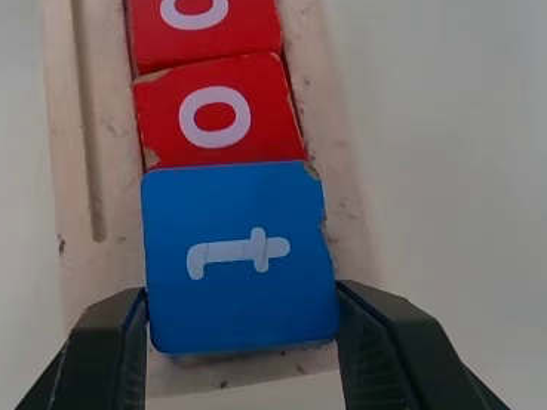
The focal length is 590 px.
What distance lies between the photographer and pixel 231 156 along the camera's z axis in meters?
0.102

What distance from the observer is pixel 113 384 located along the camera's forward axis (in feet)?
0.211

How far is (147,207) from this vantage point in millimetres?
94

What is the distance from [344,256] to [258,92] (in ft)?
0.108

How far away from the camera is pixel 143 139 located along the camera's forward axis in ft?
0.336

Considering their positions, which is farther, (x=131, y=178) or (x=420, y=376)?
(x=131, y=178)

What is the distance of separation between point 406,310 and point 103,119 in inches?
2.57

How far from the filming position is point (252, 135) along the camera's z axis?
10.4 cm

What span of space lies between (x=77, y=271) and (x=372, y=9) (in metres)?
0.079

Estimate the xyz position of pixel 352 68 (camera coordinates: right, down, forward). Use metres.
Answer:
(0.015, -0.027, 0.120)

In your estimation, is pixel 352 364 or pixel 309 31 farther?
pixel 309 31

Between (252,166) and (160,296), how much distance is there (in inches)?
1.04

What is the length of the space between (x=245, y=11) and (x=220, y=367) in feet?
0.214

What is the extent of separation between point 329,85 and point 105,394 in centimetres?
7.7

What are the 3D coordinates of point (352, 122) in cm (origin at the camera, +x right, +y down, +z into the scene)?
(1.5, -1.6, 11.6)

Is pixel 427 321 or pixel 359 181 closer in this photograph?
pixel 427 321

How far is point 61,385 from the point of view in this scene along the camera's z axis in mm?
64

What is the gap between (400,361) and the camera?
6.9cm

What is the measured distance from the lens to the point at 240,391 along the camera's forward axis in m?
0.097

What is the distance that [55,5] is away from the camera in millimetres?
116

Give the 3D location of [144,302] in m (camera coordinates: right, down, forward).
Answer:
(-0.021, 0.016, 0.091)
